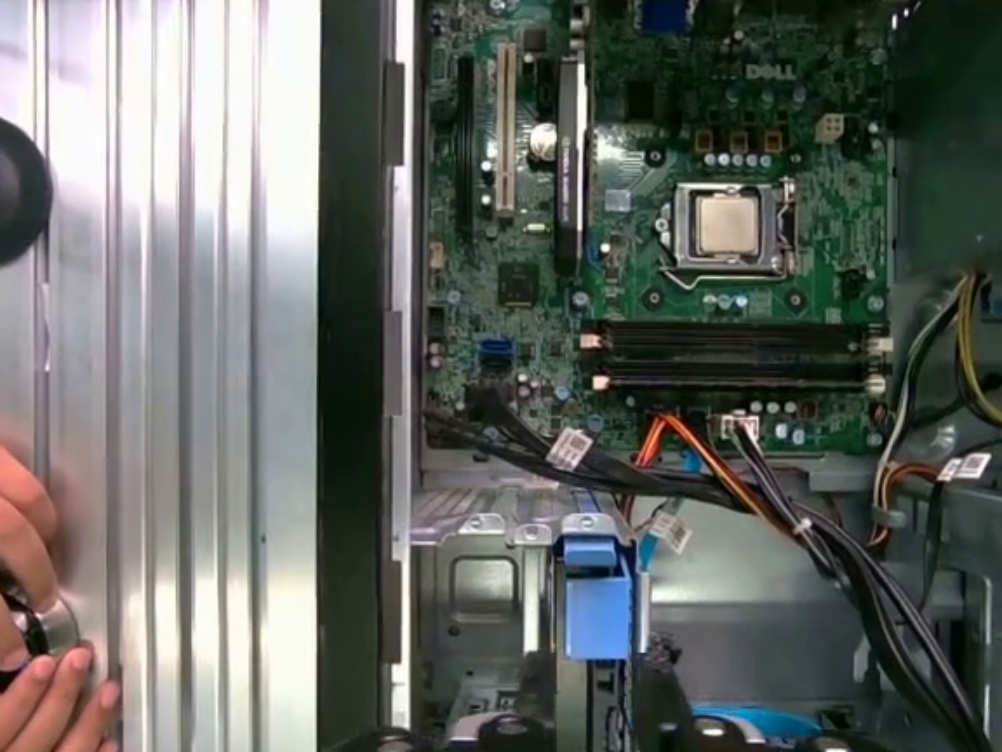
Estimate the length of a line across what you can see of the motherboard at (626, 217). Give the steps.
Physical span ≈ 24.4 cm
Endpoints: (426, 214), (887, 222)
Span in pixels = √((887 - 426)² + (222 - 214)²) = 461 px
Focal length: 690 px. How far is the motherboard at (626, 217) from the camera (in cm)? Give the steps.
Distance from the camera = focal length × physical span / span in pixels = 690 × 24.4 / 461 = 36.5 cm
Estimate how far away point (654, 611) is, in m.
0.381
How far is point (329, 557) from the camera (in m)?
0.203
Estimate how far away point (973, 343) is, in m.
0.374
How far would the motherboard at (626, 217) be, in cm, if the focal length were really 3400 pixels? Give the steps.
Distance from the camera = focal length × physical span / span in pixels = 3400 × 24.4 / 461 = 180.0 cm
